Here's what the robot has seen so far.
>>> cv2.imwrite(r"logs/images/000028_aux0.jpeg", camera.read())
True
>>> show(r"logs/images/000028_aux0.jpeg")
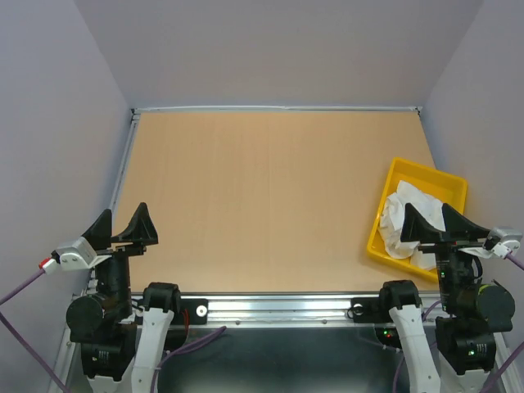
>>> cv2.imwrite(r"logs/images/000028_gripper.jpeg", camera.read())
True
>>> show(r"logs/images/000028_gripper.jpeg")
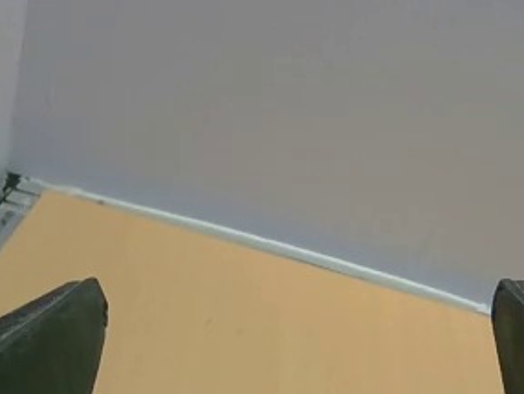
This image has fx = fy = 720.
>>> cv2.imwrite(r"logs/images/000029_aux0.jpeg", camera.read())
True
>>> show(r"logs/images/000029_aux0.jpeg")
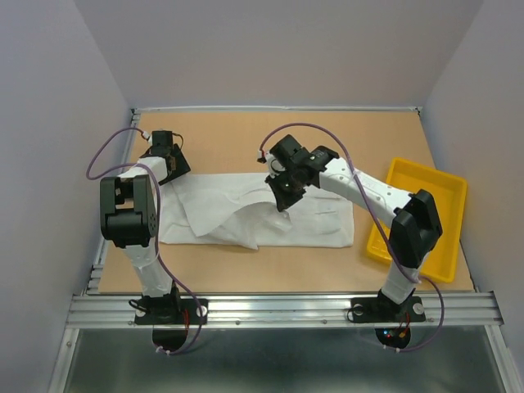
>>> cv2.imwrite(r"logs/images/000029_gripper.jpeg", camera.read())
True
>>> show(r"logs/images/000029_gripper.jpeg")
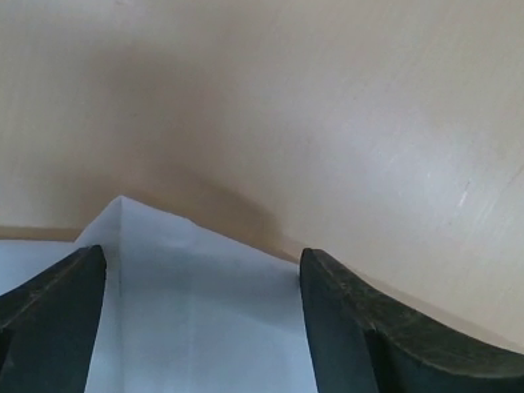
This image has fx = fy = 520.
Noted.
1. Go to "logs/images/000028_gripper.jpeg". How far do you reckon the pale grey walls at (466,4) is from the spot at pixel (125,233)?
About 445 millimeters apart.
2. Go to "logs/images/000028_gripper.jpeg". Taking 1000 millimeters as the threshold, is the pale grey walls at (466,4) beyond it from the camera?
No
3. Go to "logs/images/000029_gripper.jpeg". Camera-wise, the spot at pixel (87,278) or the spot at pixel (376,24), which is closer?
The spot at pixel (87,278) is in front.
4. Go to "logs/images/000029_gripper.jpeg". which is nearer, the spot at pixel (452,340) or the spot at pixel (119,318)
Closer: the spot at pixel (452,340)
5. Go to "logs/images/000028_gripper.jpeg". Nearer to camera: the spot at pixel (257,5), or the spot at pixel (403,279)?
Pretty sure it's the spot at pixel (257,5).
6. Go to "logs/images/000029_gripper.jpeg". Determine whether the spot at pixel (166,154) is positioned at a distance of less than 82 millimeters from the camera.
No
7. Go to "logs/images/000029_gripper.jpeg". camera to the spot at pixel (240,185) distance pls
Somewhere near 158 millimeters.
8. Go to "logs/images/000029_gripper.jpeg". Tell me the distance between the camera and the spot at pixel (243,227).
161 millimeters from the camera.
